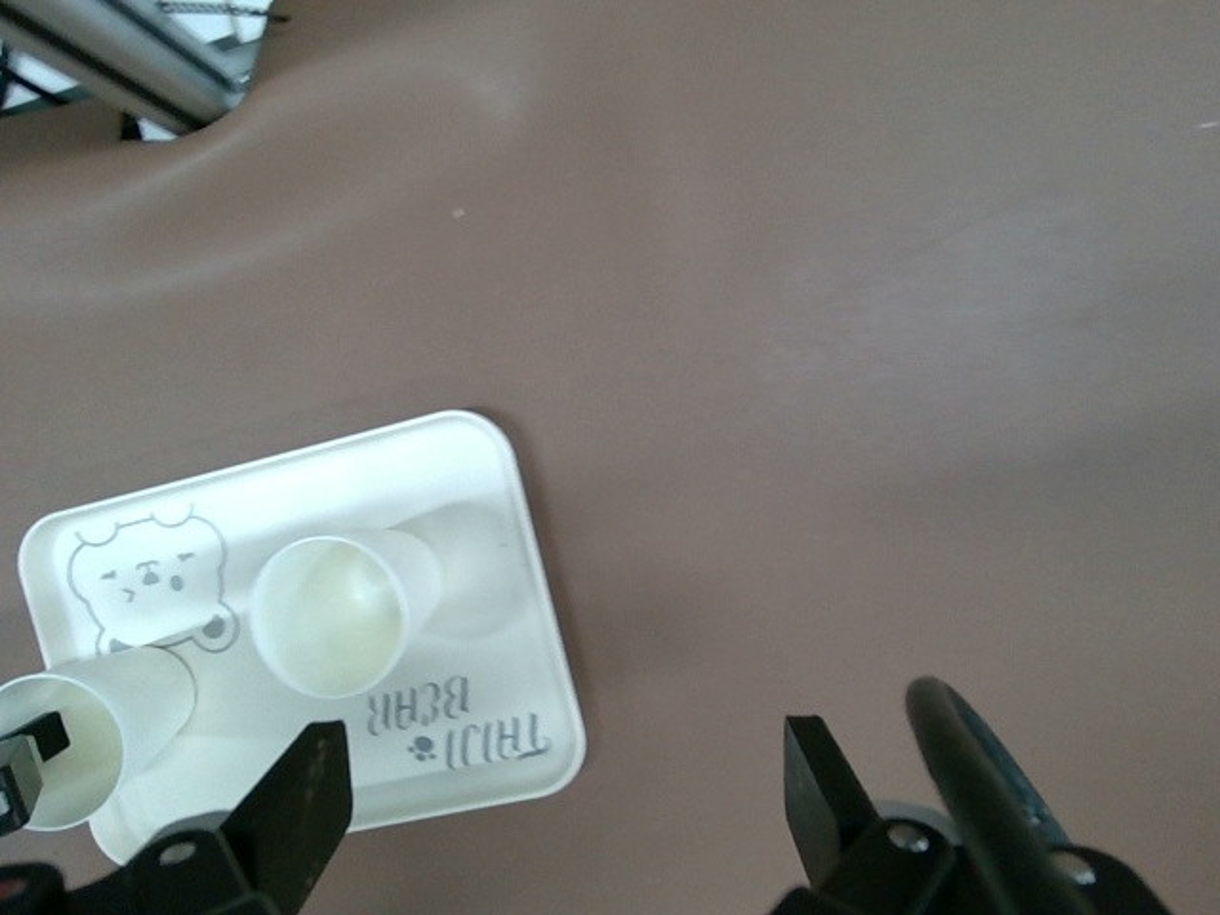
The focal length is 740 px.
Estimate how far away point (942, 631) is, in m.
0.39
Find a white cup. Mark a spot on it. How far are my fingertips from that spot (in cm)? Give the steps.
Where the fingertips would meet: pixel (566, 729), depth ≈ 16.4 cm
White cup: pixel (340, 605), depth ≈ 41.3 cm
Ahead = object depth - fingertip depth = 41.3 - 16.4 = 24.9 cm
Right of the fingertips ≈ -14.3 cm
Down from the fingertips ≈ 2.2 cm
Distance = √(ahead² + right² + down²) = √(24.9² + (-14.3)² + 2.2²) = 28.8 cm
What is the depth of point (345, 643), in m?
0.39
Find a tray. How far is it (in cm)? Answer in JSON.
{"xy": [471, 725], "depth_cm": 42.1}
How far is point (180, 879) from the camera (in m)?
0.10
